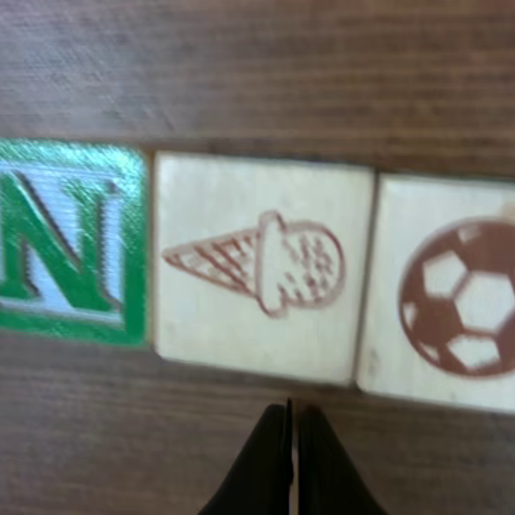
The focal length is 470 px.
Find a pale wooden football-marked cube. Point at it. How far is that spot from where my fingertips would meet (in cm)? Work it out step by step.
Where the fingertips would meet: at (293, 426), depth ≈ 9.5 cm
Pale wooden football-marked cube: at (491, 249), depth ≈ 5.9 cm
Ahead = object depth − fingertip depth = 5.9 − 9.5 = -3.6 cm
Right of the fingertips ≈ 2.5 cm
Down from the fingertips ≈ -3.6 cm
Total distance = √(ahead² + right² + down²) = √((-3.6)² + 2.5² + (-3.6)²) = 5.7 cm
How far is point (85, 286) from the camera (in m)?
0.07
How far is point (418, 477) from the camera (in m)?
0.10
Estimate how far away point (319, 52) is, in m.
0.09
